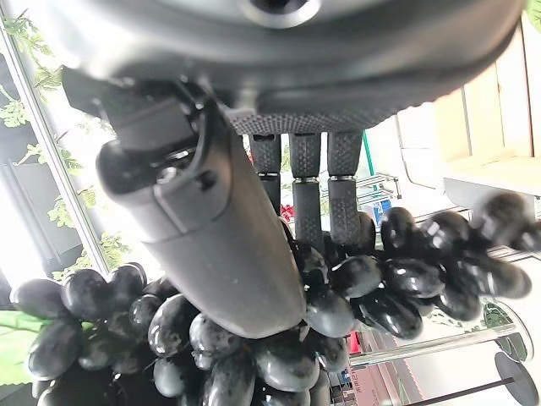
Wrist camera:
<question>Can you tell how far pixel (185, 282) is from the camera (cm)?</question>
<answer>6.6cm</answer>
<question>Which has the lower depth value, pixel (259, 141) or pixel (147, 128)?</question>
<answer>Pixel (147, 128)</answer>
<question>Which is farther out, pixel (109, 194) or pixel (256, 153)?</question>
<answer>Pixel (256, 153)</answer>
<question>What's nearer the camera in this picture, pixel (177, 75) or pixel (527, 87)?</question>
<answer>Pixel (177, 75)</answer>
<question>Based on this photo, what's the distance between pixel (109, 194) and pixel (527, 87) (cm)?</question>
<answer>59.8cm</answer>
